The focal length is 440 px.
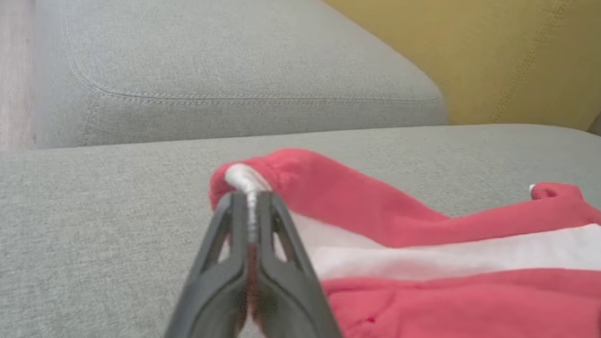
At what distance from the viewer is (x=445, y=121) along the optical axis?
0.710 m

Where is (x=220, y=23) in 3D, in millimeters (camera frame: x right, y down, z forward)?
(-110, -200, 593)

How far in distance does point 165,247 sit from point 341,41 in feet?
1.772

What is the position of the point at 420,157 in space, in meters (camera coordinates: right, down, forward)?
(0.105, -0.010, 0.404)

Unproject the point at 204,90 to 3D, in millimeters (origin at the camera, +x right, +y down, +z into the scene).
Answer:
(-108, -89, 483)

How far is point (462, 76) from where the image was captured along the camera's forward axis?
754mm

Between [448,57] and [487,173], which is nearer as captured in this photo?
[487,173]

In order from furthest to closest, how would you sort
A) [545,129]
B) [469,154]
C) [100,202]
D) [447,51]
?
[447,51] > [545,129] > [469,154] > [100,202]

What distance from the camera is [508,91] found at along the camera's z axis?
71.8 centimetres

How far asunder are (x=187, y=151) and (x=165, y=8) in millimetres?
363

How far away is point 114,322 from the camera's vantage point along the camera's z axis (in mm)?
176

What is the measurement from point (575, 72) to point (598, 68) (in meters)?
0.058

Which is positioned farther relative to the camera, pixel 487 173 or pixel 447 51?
pixel 447 51

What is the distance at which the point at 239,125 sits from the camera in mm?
502

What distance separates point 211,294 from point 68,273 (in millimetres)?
149

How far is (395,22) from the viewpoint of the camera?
862 mm

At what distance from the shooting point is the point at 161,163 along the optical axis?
0.293m

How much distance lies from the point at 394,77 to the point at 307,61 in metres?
0.141

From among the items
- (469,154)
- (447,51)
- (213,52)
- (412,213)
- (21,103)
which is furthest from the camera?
(21,103)

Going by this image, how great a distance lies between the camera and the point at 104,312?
0.178 m

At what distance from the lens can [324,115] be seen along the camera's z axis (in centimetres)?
56.1

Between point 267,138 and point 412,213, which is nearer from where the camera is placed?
point 412,213

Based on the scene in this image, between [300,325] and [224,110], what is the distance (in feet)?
1.439
